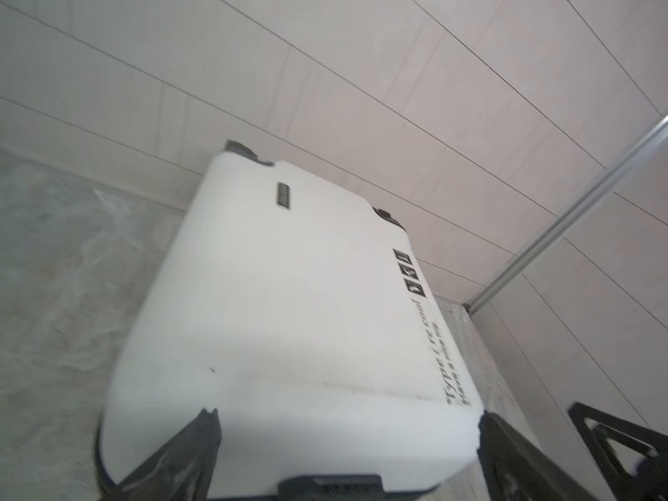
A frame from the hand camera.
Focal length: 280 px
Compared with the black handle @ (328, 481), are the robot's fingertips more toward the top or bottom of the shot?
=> Top
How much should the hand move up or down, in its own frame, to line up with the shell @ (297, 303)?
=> Down: 35 mm
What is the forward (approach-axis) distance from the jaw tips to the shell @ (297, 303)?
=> 122 mm
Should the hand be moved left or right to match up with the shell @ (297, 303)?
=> Left
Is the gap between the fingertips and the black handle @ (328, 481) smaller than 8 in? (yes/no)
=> Yes
